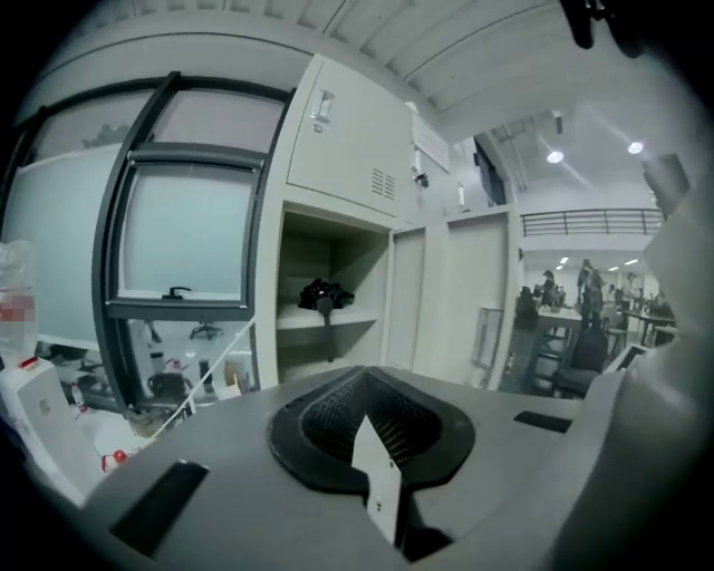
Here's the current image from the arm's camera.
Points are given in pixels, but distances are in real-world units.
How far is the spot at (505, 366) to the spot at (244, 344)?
approx. 1090 millimeters

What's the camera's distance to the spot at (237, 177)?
approx. 713 millimeters

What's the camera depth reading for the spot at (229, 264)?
approx. 749 millimeters

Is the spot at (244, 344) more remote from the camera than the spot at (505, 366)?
yes

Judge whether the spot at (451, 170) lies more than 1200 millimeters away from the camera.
no

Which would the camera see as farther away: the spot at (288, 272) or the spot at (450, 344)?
the spot at (288, 272)

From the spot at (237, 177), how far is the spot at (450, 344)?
approx. 1175 millimeters

